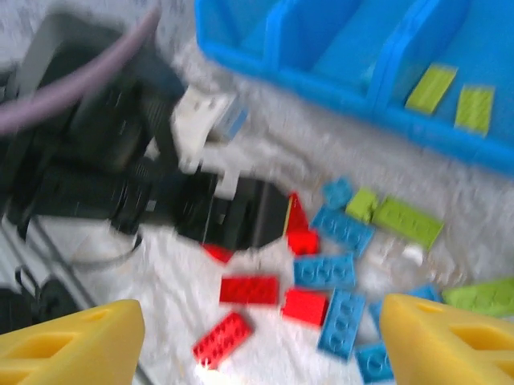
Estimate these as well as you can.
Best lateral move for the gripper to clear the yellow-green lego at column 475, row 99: left.
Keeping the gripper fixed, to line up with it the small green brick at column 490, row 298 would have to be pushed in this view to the left.
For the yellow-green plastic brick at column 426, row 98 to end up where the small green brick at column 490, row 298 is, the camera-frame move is 0.012 meters right, 0.209 meters down and 0.088 meters back.
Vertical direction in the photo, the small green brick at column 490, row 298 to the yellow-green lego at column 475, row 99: up.
